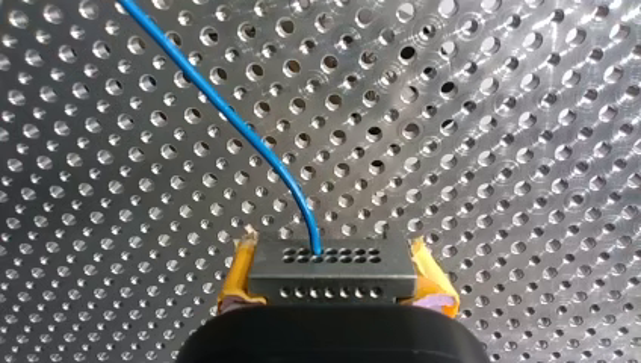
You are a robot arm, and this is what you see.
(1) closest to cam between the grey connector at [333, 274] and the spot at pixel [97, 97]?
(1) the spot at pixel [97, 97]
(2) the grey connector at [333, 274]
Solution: 2
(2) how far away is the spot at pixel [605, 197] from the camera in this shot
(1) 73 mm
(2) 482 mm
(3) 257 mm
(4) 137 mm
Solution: 3
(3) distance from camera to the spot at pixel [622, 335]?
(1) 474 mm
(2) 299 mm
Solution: 2
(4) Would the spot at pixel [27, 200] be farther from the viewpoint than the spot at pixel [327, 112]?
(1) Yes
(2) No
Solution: 1
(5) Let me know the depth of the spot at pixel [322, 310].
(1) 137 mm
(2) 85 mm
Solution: 2
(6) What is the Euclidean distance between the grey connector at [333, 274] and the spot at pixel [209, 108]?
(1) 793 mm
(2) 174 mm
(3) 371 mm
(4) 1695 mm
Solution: 2
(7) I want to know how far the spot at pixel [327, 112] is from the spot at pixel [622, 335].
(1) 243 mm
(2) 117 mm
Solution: 1
